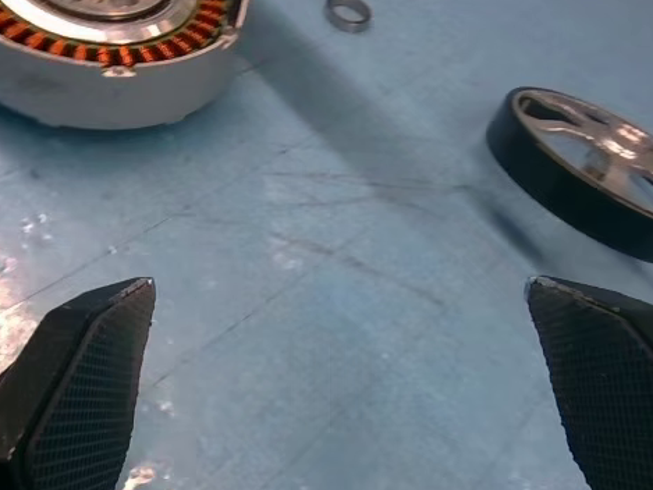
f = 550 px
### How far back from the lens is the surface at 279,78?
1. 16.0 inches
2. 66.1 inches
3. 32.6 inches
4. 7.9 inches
4. 7.9 inches

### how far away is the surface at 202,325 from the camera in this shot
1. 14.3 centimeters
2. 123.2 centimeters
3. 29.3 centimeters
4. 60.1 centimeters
1. 14.3 centimeters

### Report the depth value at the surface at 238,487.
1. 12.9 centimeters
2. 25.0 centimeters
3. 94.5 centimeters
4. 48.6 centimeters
1. 12.9 centimeters

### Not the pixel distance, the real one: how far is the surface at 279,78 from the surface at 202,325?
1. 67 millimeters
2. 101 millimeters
2. 101 millimeters

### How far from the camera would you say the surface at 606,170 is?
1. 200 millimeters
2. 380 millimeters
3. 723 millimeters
1. 200 millimeters

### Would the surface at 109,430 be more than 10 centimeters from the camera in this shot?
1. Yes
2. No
2. No

